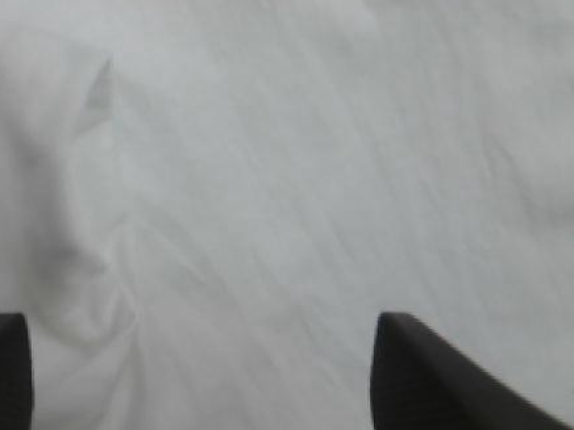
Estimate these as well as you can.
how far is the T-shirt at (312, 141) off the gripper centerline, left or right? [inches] Right: 1.2 inches
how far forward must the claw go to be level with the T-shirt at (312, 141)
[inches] Approximately 3.1 inches
